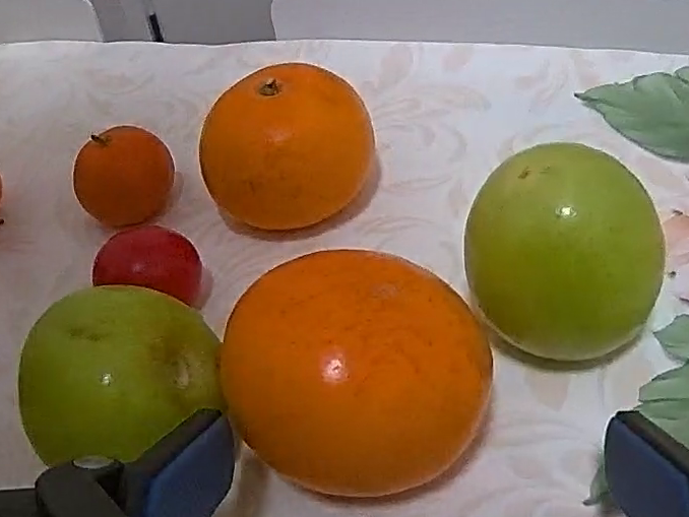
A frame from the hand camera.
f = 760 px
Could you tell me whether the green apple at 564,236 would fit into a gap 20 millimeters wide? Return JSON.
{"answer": false}

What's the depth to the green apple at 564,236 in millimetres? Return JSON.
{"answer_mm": 174}

